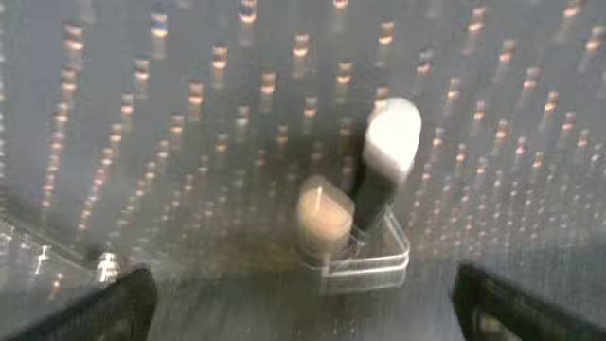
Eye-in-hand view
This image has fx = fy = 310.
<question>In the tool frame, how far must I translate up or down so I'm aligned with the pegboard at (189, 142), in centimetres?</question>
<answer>up: 3.1 cm</answer>
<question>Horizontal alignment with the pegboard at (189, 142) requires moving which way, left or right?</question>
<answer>left</answer>
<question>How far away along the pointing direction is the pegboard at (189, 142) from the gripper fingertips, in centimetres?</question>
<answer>~4.1 cm</answer>
